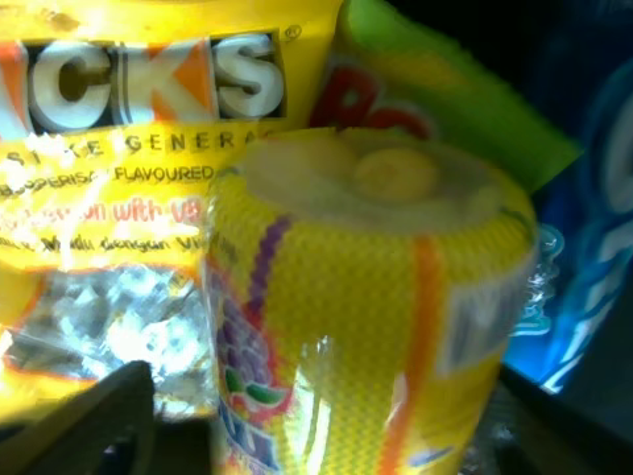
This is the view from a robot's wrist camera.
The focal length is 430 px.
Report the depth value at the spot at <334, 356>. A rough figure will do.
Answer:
About 6 cm.
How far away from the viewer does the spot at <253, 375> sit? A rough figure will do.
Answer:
The spot at <253, 375> sits about 7 cm away.
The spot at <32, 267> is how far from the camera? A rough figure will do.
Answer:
11 cm from the camera.
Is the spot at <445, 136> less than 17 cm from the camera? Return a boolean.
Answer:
true
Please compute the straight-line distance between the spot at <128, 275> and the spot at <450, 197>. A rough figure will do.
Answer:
I get 8 cm.
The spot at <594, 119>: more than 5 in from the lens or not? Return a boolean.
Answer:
false
